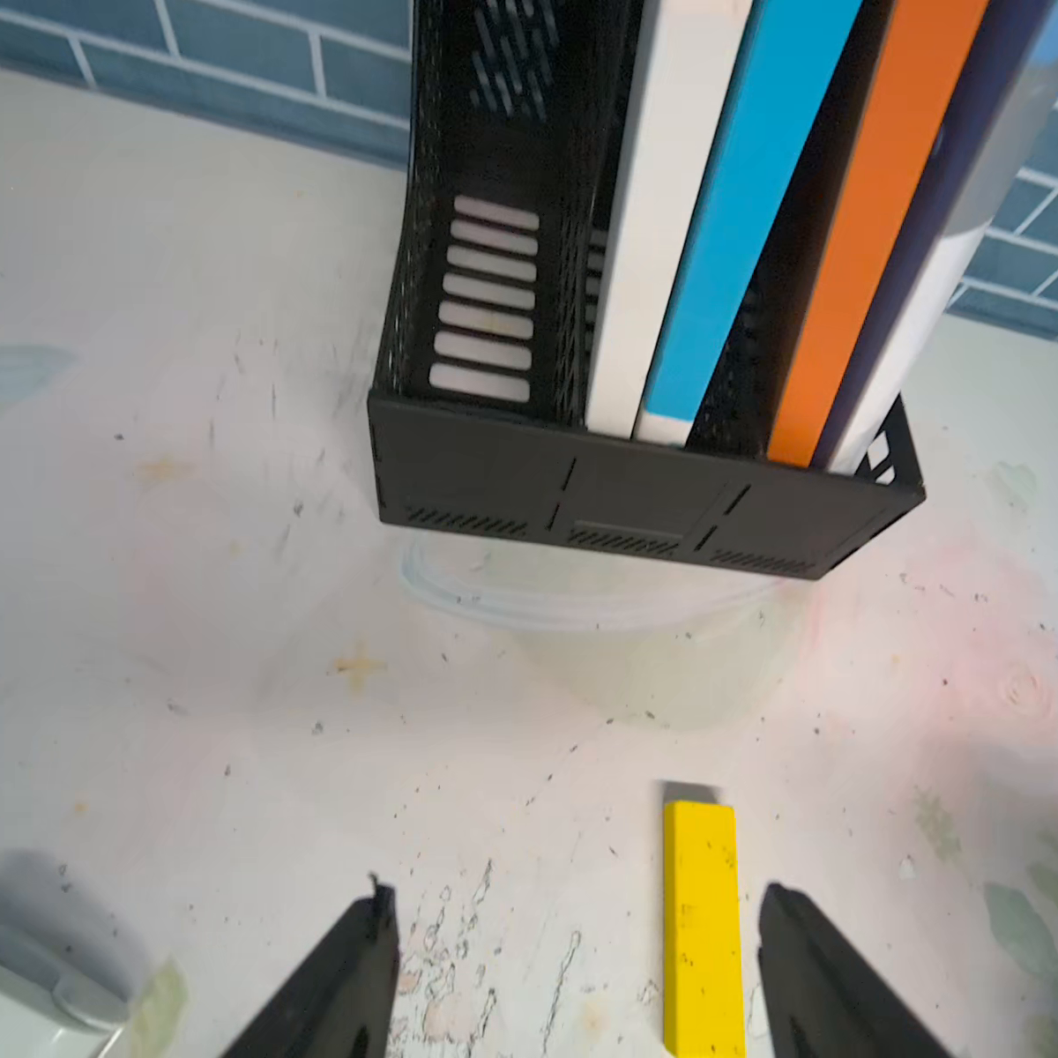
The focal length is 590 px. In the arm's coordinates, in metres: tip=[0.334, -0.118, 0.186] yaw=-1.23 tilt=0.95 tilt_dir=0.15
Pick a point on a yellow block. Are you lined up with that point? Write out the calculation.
Yellow block: pixel (699, 828)
Where the gripper would land if lowered vertically: (474, 875)
Offset right in the image ≈ 0.096 m
Offset up in the image ≈ 0.017 m
Image right, in the arm's axes = (cos(yaw), sin(yaw)) = (cos(-1.23), sin(-1.23)) = (0.334, -0.942)
Image up, in the arm's axes = (-sin(yaw), cos(yaw)) = (0.942, 0.334)
Move = offset right × image right + offset up × image up = 0.096 × (0.334, -0.942) + 0.017 × (0.942, 0.334) = (0.048, -0.085) m
New position = tip + move = (0.334, -0.118) + (0.048, -0.085) = (0.382, -0.203) m
Distance to move = √(0.048² + (-0.085)²) = 0.098 m
Lined up (within 0.02 m)? 0.098 ≥ 0.02, so no
